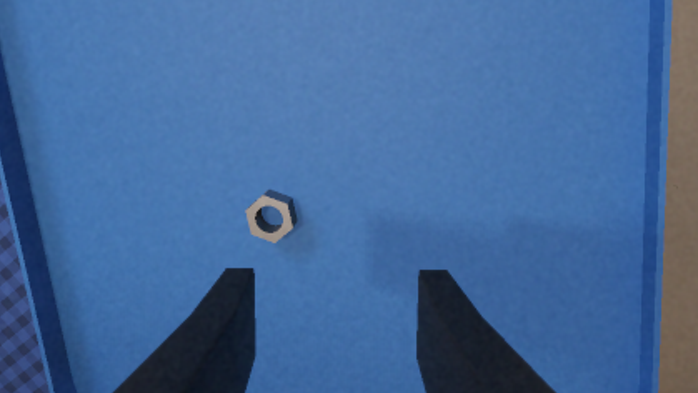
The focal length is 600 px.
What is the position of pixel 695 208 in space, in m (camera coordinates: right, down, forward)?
(0.117, 0.004, 0.209)

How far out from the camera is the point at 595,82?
0.651 feet

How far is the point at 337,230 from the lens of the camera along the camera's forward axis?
22.5 cm

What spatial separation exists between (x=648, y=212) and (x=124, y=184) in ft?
0.62

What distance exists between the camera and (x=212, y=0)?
20.7cm

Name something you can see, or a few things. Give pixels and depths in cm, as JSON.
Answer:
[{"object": "nut", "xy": [262, 225], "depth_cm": 22.3}, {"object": "tray", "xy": [344, 99], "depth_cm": 21.1}]

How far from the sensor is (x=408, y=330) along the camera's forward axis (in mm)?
233

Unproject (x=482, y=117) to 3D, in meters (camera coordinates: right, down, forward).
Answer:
(0.045, -0.027, 0.206)

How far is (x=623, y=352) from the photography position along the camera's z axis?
22.4cm

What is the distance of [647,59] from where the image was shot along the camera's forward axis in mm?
195

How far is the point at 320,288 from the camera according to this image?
23.3 cm

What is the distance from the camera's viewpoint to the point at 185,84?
0.22 m
